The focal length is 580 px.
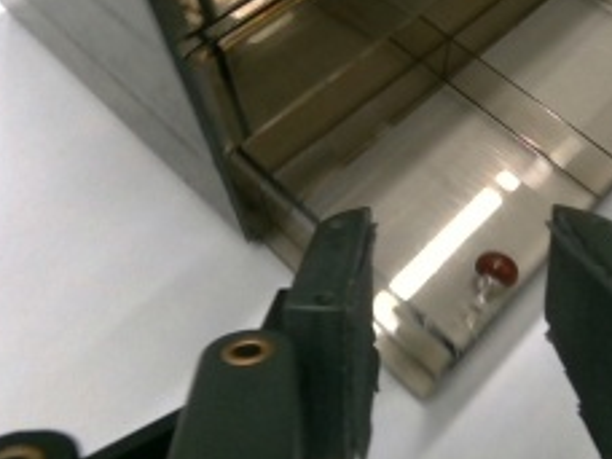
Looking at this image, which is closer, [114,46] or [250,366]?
[250,366]

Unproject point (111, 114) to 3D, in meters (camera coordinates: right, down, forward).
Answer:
(-0.059, -0.036, 0.191)

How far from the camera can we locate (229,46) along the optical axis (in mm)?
111

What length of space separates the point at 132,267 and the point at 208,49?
7.7cm

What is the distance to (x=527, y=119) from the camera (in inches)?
6.84

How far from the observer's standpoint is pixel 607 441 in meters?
0.074

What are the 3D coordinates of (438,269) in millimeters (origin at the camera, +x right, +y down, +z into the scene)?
(36, 11, 154)

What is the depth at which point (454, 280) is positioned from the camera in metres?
0.152

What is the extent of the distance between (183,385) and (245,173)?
54 mm

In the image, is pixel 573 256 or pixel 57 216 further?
pixel 57 216

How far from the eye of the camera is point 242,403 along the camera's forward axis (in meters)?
0.061

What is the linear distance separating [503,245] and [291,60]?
76 millimetres

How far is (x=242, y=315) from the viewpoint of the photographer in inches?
6.08

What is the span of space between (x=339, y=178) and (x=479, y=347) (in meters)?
0.062

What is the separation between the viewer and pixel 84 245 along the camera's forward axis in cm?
17.0

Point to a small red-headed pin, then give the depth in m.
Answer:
(492, 267), 0.142 m

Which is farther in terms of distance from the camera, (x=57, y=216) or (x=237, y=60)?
(x=57, y=216)

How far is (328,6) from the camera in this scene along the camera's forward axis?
122mm
